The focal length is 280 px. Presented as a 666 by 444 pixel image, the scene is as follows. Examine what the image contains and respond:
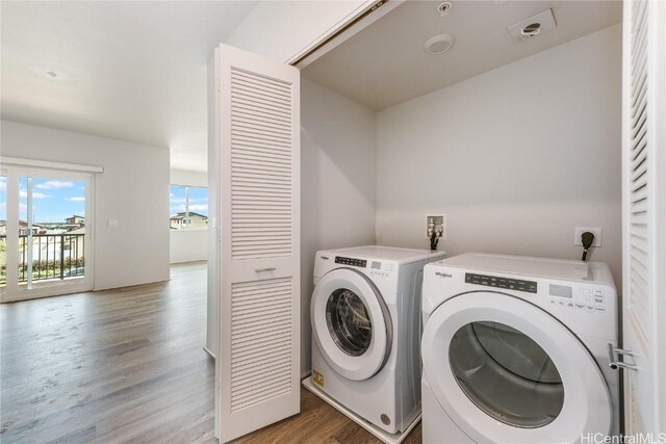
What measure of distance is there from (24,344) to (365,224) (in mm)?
3147

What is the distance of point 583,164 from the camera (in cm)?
154

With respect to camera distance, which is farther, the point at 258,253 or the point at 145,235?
the point at 145,235

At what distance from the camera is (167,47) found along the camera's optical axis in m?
2.07

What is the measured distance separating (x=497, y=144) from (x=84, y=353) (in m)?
3.53

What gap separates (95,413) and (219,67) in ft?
6.64

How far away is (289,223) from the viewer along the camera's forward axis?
5.04 feet

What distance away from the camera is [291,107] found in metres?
1.53

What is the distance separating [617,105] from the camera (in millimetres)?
1436

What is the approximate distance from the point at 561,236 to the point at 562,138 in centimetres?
57

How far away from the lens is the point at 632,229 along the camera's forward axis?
710mm

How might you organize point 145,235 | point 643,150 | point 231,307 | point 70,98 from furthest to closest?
point 145,235 > point 70,98 > point 231,307 > point 643,150

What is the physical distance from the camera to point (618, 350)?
27.7 inches

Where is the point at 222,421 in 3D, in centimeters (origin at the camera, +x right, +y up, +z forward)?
(-53, -96, 133)

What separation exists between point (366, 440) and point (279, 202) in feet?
4.29

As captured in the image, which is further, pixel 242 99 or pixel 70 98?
pixel 70 98

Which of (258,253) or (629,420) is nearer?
(629,420)

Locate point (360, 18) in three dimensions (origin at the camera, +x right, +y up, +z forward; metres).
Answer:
(0.12, 0.87, 1.18)

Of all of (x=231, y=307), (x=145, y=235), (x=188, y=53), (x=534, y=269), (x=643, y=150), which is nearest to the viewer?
(x=643, y=150)

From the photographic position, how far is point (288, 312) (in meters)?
1.53

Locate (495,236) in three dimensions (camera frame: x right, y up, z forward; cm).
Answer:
(109, -10, 185)

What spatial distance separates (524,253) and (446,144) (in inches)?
36.3

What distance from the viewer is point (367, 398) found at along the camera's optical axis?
1485 millimetres
